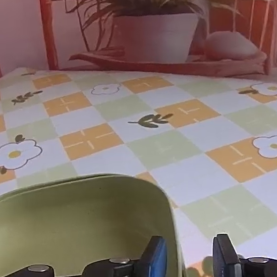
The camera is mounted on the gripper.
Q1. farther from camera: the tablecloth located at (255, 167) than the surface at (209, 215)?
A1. Yes.

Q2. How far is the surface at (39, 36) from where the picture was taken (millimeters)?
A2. About 654 millimeters.

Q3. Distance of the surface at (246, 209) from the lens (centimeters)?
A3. About 26.5 centimeters.

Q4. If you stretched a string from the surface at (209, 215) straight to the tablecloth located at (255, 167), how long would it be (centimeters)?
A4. About 7.3 centimeters.

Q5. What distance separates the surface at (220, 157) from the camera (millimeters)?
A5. About 328 millimeters.

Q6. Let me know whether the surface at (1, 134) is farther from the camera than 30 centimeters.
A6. Yes.

